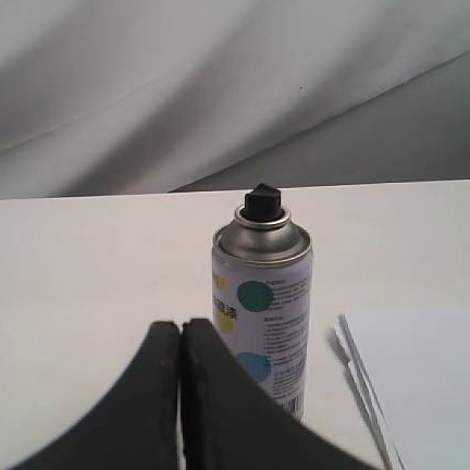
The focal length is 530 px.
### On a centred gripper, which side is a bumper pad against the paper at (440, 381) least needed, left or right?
left

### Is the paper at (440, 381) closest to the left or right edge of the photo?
right

